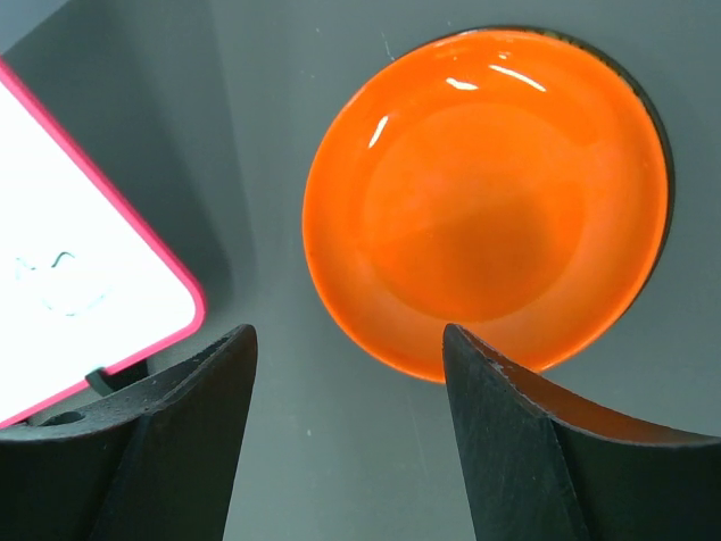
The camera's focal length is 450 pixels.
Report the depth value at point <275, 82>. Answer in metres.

It's roughly 0.277 meters from the lens.

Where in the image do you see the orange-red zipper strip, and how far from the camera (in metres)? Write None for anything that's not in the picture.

None

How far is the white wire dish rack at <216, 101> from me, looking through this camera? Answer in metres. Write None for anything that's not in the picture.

None

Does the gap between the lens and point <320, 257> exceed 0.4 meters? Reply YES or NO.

NO

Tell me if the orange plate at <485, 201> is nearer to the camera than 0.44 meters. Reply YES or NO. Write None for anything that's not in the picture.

YES

